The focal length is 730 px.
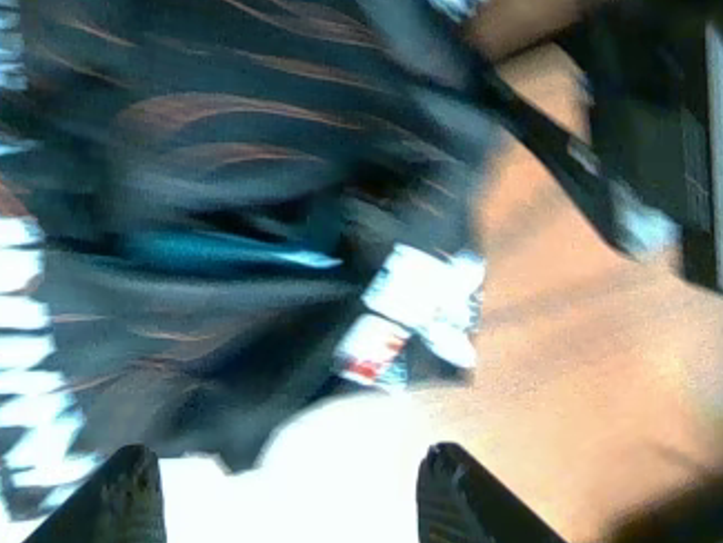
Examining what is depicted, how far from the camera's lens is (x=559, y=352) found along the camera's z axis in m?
0.31

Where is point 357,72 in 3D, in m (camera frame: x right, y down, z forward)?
(-0.002, -0.054, 0.194)

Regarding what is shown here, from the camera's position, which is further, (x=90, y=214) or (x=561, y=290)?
(x=561, y=290)

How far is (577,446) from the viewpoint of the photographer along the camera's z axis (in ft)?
1.09

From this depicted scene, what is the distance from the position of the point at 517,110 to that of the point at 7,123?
5.52 inches

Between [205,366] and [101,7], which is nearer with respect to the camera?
[101,7]

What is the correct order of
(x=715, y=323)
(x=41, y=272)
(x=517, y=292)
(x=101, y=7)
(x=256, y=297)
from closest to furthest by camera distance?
(x=101, y=7) → (x=41, y=272) → (x=256, y=297) → (x=517, y=292) → (x=715, y=323)

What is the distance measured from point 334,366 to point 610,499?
187 mm

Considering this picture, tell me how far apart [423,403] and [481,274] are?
0.06 metres

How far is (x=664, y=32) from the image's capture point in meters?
0.15

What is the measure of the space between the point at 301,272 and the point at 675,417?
0.724ft

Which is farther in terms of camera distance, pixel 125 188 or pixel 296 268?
pixel 296 268

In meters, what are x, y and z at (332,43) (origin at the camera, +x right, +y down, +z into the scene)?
(-0.008, -0.060, 0.187)

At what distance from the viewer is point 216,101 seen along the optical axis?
179 mm

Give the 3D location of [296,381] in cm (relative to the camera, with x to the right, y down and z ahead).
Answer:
(-2.1, 3.4, 22.8)

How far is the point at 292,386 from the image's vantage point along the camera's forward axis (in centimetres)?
22.8

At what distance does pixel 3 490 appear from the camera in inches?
8.11

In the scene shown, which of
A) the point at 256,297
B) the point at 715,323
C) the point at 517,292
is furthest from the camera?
the point at 715,323

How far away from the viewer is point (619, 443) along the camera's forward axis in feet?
1.12

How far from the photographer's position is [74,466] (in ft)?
0.70

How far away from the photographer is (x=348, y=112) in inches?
7.84

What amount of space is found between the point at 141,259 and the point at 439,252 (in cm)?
9.6
